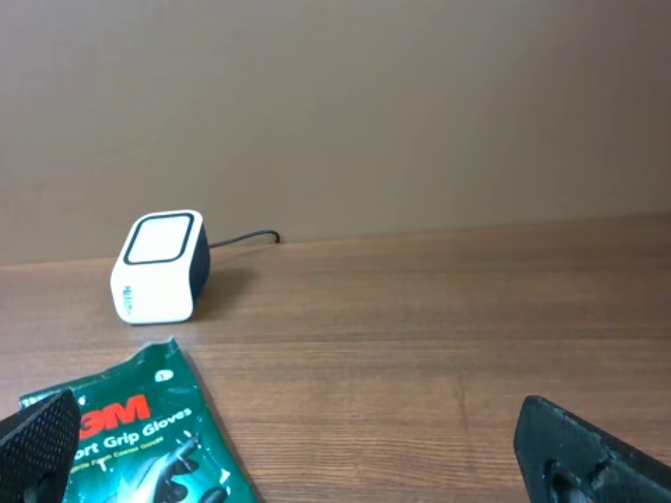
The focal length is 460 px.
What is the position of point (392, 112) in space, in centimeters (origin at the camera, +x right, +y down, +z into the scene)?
(6.8, -16.9, 55.9)

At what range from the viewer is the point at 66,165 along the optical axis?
0.599 meters

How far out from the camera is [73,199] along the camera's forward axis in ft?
2.040

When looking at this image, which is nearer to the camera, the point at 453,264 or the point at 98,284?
the point at 453,264

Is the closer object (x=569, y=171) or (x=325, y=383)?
(x=325, y=383)

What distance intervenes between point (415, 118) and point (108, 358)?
1.442 feet

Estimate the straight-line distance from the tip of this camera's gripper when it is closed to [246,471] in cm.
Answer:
24.5

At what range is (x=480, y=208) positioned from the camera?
24.08 inches

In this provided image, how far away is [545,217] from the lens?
2.014 ft

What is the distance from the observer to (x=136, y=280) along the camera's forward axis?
0.461 m

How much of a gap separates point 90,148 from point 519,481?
60.7 cm

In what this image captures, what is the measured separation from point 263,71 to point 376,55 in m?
0.135

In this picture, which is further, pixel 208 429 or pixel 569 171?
pixel 569 171

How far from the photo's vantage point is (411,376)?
0.377 meters

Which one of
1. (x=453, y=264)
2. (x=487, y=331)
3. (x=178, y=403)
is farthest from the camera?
(x=453, y=264)

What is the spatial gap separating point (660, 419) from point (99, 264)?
0.653 metres

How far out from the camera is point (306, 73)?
54.1 centimetres

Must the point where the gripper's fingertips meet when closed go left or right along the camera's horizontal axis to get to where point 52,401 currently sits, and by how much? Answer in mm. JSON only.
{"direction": "left", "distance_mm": 46}

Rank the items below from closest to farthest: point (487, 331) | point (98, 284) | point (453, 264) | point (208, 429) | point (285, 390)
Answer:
point (208, 429), point (285, 390), point (487, 331), point (453, 264), point (98, 284)

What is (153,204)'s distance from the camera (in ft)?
2.045

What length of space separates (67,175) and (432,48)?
1.668 ft

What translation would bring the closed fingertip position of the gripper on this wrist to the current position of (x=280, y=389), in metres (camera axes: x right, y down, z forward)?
(-0.038, 0.080, 0.281)

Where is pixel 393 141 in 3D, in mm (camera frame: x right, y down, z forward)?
(71, -137, 575)

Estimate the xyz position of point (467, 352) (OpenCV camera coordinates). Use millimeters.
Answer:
(112, 87, 399)

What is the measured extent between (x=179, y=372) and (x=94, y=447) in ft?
0.295

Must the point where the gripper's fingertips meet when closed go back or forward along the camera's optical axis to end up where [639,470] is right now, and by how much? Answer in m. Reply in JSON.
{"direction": "back", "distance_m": 0.027}

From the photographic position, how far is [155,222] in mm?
521
